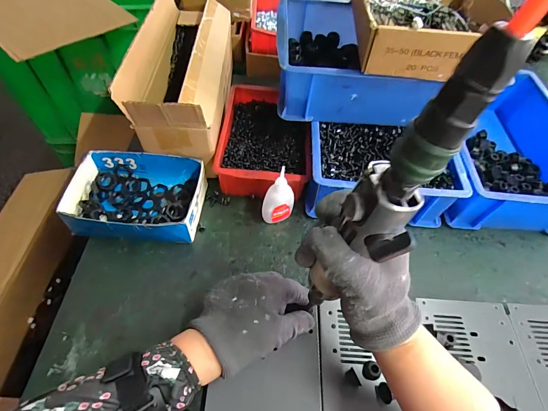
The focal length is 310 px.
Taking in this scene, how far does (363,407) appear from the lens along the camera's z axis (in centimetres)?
31.4

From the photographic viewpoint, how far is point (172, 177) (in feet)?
1.516

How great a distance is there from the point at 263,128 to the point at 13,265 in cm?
56.7

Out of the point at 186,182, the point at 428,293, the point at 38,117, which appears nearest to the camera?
the point at 428,293

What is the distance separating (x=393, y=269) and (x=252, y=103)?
0.391m

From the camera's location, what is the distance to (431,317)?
0.373 meters

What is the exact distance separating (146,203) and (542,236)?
1.909 feet

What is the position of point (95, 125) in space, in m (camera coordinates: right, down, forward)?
(-0.460, -0.207, 0.807)

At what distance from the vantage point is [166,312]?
36.9 cm

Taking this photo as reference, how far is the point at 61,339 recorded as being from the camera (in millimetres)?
341

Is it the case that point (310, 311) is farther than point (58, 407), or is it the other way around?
point (310, 311)

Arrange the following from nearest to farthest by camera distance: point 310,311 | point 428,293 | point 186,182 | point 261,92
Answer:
point 310,311
point 428,293
point 186,182
point 261,92

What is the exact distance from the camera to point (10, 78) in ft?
2.725

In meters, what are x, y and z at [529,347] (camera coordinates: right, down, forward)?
(0.293, 0.163, 0.361)

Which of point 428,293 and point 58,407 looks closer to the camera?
point 58,407

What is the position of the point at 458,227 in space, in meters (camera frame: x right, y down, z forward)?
(0.269, 0.031, 0.458)

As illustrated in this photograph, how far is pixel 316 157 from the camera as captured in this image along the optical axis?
0.410m

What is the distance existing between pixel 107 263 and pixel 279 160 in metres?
0.262

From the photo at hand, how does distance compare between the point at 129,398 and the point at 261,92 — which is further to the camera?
the point at 261,92

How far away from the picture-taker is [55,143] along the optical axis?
3.362 feet

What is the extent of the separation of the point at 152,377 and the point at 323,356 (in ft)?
0.575

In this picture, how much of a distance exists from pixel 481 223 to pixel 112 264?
0.507m

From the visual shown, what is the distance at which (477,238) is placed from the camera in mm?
455
